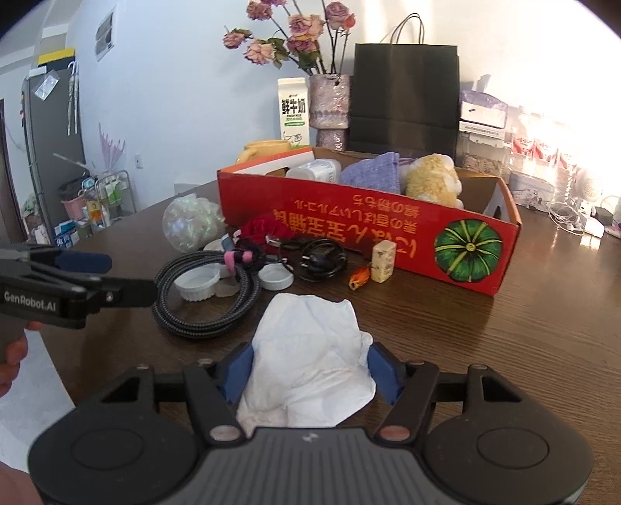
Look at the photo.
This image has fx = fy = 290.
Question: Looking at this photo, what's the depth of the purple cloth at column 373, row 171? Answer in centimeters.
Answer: around 33.4 centimetres

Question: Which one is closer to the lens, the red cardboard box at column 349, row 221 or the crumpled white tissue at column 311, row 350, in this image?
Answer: the crumpled white tissue

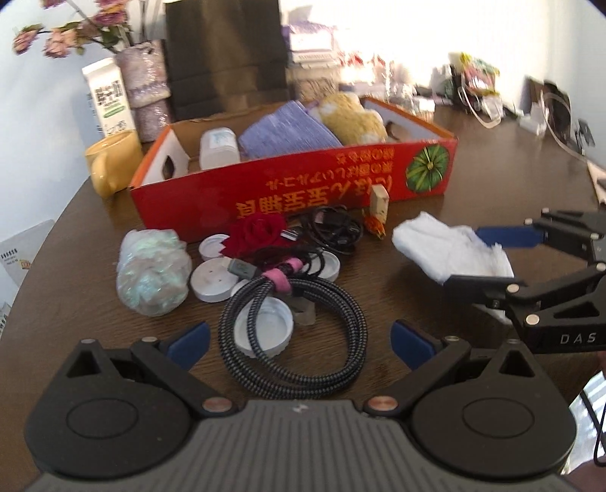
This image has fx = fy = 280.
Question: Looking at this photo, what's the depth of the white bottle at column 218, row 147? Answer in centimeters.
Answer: around 27.2 centimetres

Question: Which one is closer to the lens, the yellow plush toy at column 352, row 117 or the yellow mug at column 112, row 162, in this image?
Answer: the yellow plush toy

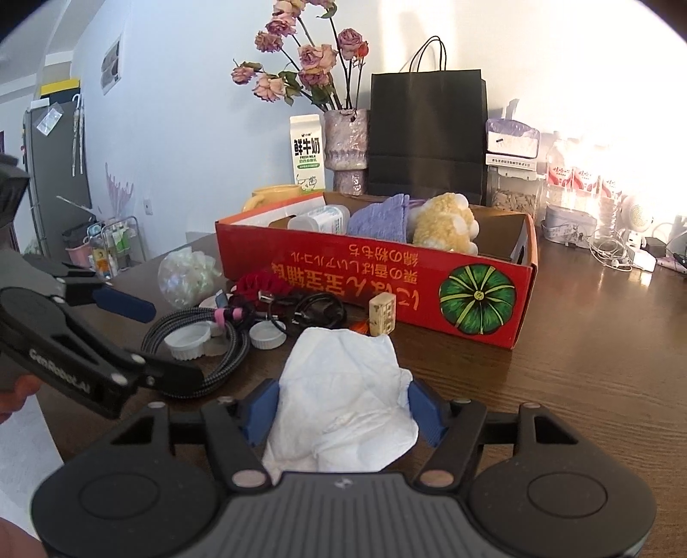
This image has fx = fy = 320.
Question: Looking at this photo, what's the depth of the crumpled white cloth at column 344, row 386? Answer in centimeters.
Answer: around 14.8 centimetres

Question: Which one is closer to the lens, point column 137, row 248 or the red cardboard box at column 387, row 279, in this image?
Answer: the red cardboard box at column 387, row 279

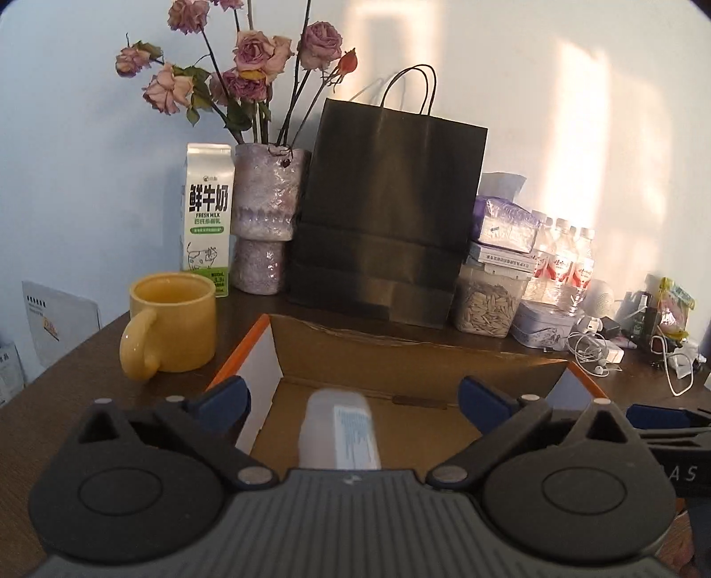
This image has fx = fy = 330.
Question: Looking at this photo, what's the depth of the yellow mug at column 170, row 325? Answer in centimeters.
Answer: around 27.7 centimetres

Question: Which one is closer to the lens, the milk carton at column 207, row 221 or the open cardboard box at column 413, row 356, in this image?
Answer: the open cardboard box

